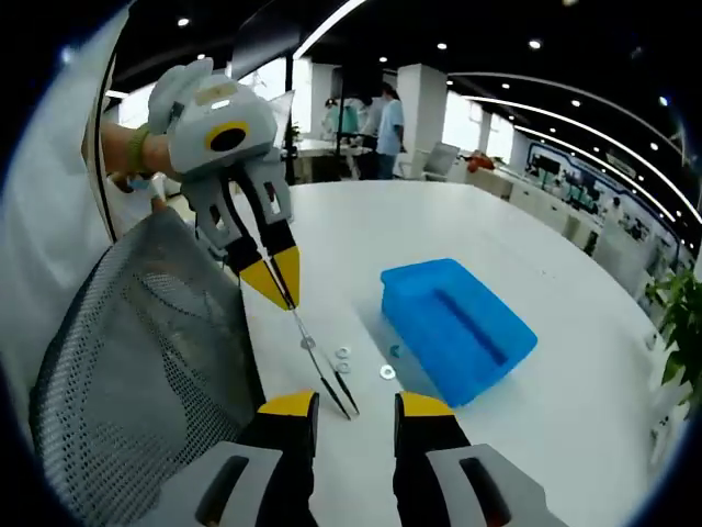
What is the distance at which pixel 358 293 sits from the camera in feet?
1.02

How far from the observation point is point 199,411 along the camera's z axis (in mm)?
139

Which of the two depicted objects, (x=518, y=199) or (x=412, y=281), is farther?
(x=518, y=199)

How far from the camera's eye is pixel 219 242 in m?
0.15

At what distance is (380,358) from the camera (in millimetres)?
232

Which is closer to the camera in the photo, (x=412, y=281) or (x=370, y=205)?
(x=412, y=281)

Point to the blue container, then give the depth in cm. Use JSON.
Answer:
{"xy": [456, 318], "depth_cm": 28.1}

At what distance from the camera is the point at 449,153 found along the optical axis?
6.034 ft

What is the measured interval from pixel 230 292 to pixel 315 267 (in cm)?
13.3

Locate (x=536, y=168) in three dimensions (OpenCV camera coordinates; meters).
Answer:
(3.967, -2.451, 3.413)

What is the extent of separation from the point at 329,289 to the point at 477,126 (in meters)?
6.25

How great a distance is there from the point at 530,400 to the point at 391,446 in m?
0.17

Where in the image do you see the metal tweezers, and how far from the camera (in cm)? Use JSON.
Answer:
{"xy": [331, 392], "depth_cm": 19.4}

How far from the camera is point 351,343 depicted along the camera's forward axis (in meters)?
0.25

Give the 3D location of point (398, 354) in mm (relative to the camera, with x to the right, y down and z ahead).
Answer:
(48, 78, 238)

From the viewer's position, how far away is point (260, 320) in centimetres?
25.8

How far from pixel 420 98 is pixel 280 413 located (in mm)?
4175

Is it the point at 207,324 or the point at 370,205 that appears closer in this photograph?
the point at 207,324

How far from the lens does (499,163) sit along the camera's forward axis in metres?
3.76
